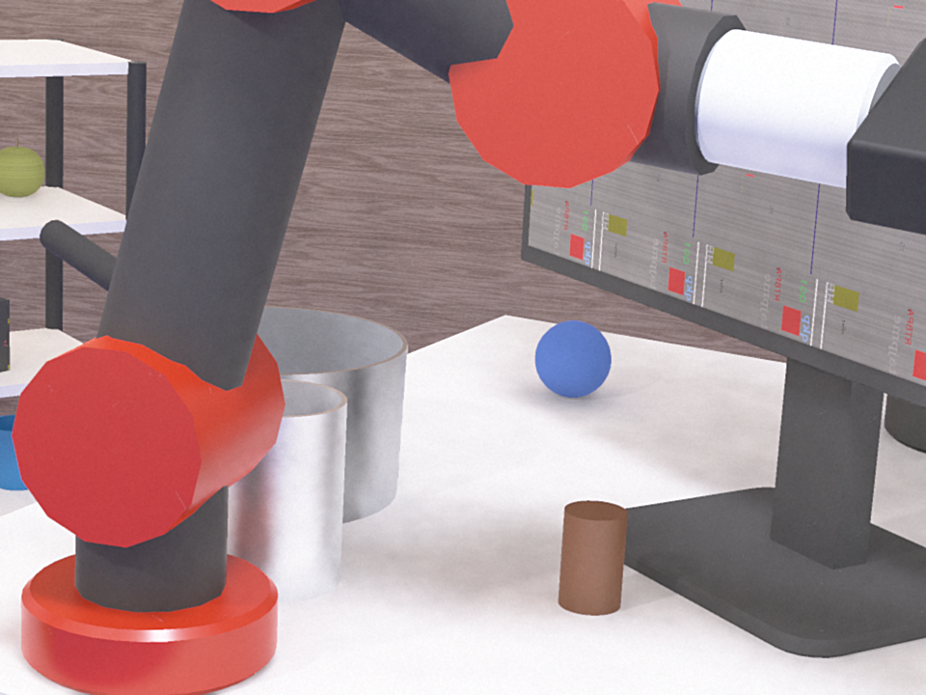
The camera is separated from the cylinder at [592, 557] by 1.09 metres.
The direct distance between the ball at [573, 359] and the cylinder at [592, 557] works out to 0.41 metres.
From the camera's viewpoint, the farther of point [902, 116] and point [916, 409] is point [916, 409].
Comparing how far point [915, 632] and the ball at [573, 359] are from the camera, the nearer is point [915, 632].
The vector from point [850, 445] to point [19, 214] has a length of 1.33 metres.
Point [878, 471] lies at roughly 1.38 metres from the camera.
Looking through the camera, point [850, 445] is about 1.14 metres away.
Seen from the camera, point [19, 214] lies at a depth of 2.25 metres.
